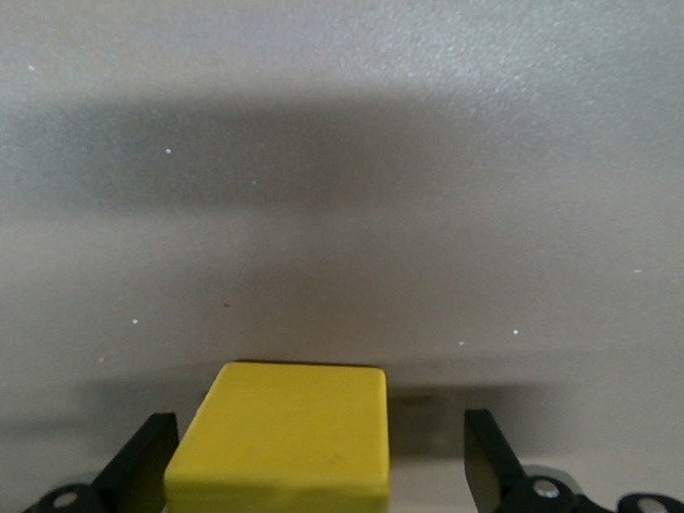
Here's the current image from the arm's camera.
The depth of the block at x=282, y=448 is 11.9 centimetres.
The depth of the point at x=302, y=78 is 13.1 centimetres.
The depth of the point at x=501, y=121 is 13.1 centimetres.
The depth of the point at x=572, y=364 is 15.1 centimetres.
